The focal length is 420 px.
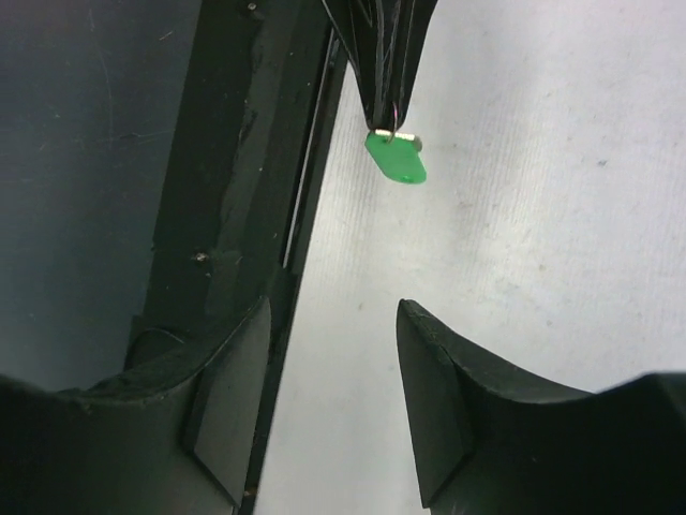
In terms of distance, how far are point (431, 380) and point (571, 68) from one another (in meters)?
0.341

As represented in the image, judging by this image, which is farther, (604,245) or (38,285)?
(38,285)

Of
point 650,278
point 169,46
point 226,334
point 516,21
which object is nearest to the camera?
point 226,334

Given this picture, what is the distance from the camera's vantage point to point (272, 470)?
37.5 centimetres

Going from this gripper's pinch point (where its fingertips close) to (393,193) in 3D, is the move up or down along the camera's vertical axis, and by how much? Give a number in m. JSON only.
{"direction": "up", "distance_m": 0.072}

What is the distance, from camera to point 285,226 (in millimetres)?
385

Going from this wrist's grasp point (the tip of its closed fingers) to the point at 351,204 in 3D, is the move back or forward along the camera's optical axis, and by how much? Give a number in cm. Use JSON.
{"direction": "forward", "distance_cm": 22.2}

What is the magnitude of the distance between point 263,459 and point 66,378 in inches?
8.84

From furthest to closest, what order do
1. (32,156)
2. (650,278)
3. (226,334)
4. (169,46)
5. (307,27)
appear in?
(32,156), (169,46), (307,27), (650,278), (226,334)

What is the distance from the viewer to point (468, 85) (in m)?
0.354

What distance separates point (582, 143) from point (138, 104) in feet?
1.350

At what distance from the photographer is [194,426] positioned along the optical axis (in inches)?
2.92

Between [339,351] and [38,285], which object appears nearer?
[339,351]

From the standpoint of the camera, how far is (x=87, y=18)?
0.442m

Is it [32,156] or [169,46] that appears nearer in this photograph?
[169,46]

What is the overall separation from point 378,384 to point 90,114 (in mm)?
397

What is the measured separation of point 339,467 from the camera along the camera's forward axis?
1.187 ft

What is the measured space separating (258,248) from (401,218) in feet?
0.434

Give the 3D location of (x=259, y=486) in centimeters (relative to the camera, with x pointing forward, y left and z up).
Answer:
(37.7, 7.3, -20.7)

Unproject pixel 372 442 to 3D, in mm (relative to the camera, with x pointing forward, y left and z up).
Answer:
(357, -27, -158)

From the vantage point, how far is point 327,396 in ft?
1.204

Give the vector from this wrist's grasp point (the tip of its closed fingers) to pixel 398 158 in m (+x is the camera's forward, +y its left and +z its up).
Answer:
(0.032, -0.028, 0.061)

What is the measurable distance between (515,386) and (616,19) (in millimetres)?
382

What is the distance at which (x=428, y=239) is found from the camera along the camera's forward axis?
13.97 inches

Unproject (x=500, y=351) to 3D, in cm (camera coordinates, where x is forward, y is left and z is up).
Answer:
(33.8, -12.8, -7.7)

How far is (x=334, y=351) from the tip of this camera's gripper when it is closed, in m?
0.227

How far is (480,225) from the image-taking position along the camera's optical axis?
0.346 meters
